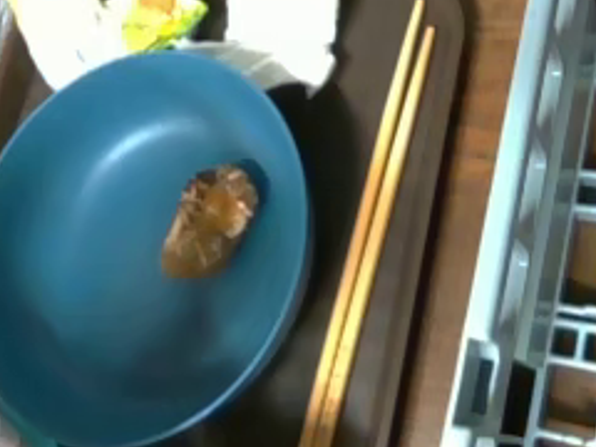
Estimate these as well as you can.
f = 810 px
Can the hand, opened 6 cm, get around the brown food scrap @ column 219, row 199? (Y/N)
Y
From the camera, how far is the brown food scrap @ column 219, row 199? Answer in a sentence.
The z-distance from the camera to the brown food scrap @ column 219, row 199 is 41.4 cm.
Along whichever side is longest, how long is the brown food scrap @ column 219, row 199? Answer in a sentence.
In real life, the brown food scrap @ column 219, row 199 is about 6.2 cm long.
